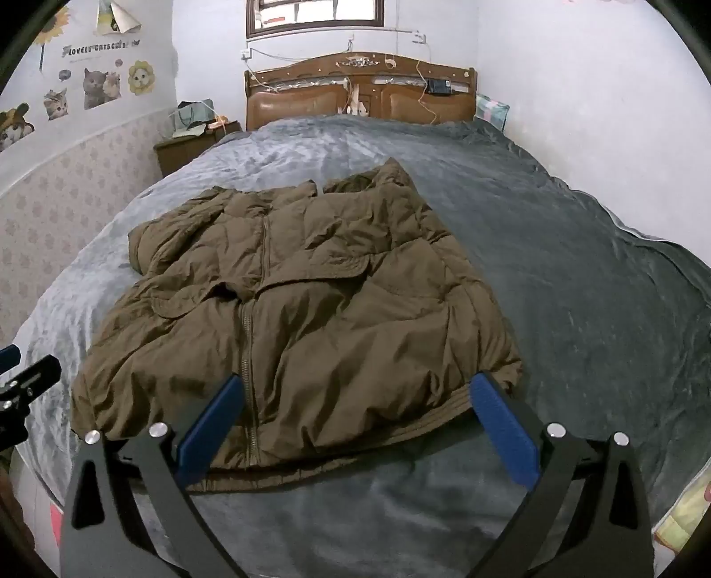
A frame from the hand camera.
The camera sees the spot at (157, 349) at a depth of 0.204 m.
Of the two, the spot at (482, 393) and the spot at (550, 361), the farther is the spot at (550, 361).
Measured in 3D, the distance from the spot at (157, 349) to the spot at (364, 530) is 0.246 m.
